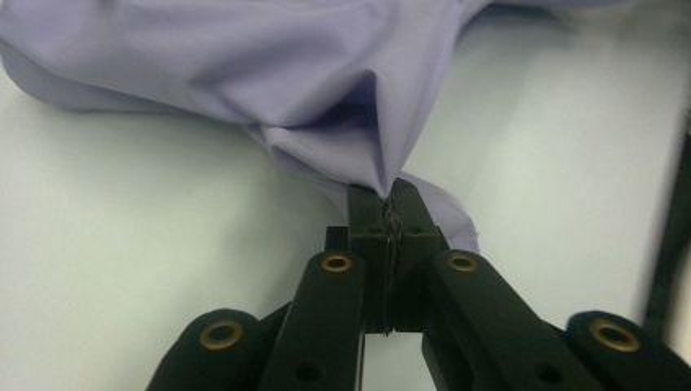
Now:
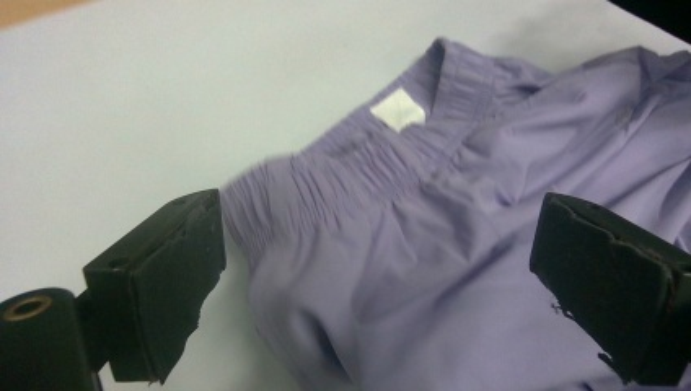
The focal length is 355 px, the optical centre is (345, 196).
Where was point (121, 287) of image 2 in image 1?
on the gripper
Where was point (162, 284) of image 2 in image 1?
on the gripper
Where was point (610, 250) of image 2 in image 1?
on the gripper
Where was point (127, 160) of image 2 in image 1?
out of view
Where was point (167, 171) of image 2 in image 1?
out of view
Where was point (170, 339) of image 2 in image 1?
on the gripper
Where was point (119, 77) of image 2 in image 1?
out of view
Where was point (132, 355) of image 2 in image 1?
on the gripper
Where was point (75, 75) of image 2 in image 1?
out of view
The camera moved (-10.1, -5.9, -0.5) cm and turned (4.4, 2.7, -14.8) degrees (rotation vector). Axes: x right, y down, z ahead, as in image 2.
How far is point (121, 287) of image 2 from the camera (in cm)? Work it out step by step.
In image 1: it moves with the camera, so can't triangulate
Depth ≈ 5.9 cm
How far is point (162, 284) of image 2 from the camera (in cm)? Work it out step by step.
In image 1: it moves with the camera, so can't triangulate
Depth ≈ 6.7 cm
